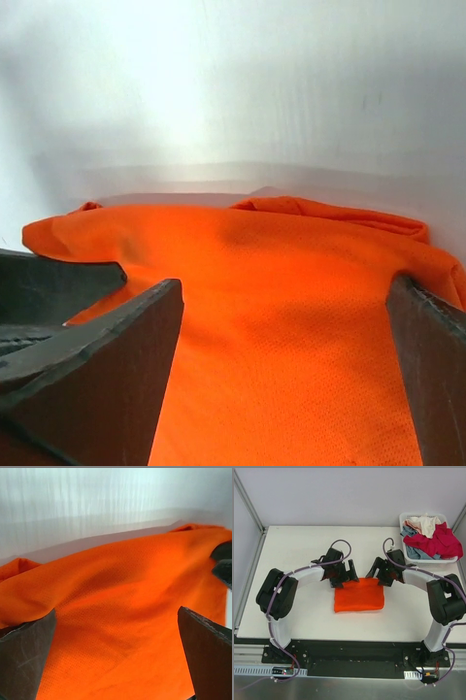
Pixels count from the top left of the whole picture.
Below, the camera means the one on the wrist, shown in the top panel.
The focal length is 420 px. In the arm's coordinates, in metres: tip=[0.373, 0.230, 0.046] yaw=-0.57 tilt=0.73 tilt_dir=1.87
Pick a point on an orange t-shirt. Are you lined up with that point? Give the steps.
Orange t-shirt: pixel (280, 321)
Spot straight below the gripper: (307, 264)
Gap right in the picture: about -0.011 m
Gap up in the picture: about -0.029 m
Picture right, in the arm's axes = (cos(yaw), sin(yaw)) = (cos(-0.57), sin(-0.57)) = (0.842, -0.540)
Picture up, in the arm's axes = (-sin(yaw), cos(yaw)) = (0.540, 0.842)
Move = gap right * picture right + gap up * picture up = -0.011 * (0.842, -0.540) + (-0.029) * (0.540, 0.842) = (-0.025, -0.018) m
New position = tip + move = (0.373, 0.230) + (-0.025, -0.018) = (0.348, 0.212) m
Distance to move = sqrt((-0.025)^2 + (-0.018)^2) = 0.031 m
Lined up (within 0.02 m)? 0.031 >= 0.02, so no
